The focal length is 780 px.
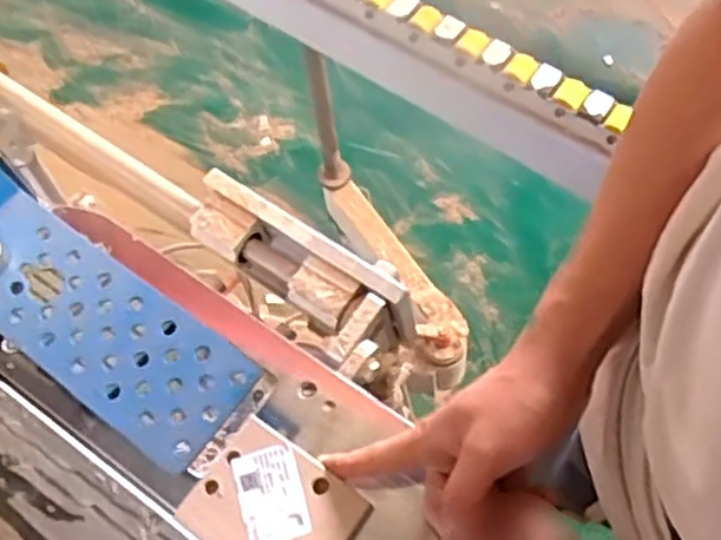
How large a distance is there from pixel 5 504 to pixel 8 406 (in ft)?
0.209

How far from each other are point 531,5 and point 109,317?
1546 millimetres

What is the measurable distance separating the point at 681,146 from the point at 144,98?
59.10 inches

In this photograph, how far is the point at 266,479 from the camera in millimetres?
519

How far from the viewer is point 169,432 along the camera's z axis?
482 millimetres

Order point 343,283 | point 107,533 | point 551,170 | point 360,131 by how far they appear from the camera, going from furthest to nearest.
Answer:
point 360,131
point 551,170
point 343,283
point 107,533

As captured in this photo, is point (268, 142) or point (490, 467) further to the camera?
point (268, 142)

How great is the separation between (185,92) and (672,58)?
1.462 metres

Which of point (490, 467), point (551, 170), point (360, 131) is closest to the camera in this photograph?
point (490, 467)

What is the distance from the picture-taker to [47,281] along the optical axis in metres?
0.539

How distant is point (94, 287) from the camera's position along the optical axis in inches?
20.93

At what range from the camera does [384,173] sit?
1.650m

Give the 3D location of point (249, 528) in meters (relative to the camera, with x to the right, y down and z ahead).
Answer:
(-0.069, 0.162, 0.508)

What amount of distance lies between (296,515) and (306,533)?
12 millimetres

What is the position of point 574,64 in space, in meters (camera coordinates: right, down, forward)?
(0.500, -0.483, 1.778)

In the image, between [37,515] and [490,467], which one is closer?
[490,467]

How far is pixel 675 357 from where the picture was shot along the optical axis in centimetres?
38.9

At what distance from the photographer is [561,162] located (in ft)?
2.435

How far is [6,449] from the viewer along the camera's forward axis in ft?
1.785

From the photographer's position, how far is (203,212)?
68.1cm

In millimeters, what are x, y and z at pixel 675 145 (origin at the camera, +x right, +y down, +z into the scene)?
(184, -72, 439)

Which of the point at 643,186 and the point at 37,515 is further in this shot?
the point at 37,515

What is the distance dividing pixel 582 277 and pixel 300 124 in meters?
1.317
